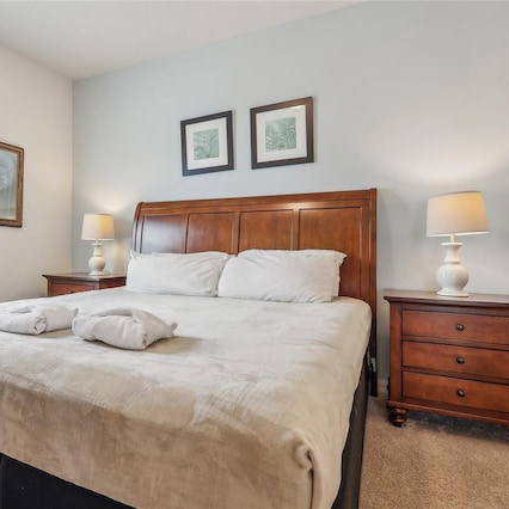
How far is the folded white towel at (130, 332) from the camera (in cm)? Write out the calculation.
Opposite edges: (72, 320), (174, 335)
Actual span ≈ 35.2 cm
Span in the image = √((174 - 72)² + (335 - 320)²) = 103 px
Focal length ≈ 350 px
Distance from the camera = focal length × actual span / span in the image = 350 × 35.2 / 103 = 119.6 cm
